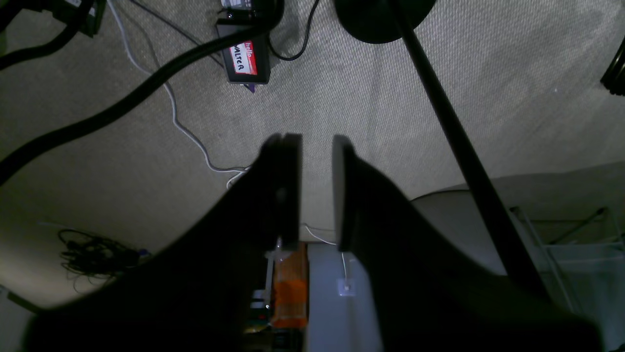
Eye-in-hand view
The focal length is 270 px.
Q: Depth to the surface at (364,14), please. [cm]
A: That's 56 cm.
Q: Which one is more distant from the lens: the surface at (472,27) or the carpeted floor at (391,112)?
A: The carpeted floor at (391,112) is more distant.
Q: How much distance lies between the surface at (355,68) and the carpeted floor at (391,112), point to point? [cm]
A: It's about 17 cm.
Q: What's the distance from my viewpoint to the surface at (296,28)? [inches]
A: Roughly 23 in from the viewpoint.
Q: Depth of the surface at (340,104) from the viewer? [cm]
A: It's 73 cm away.
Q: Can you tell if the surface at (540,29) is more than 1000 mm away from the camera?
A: no
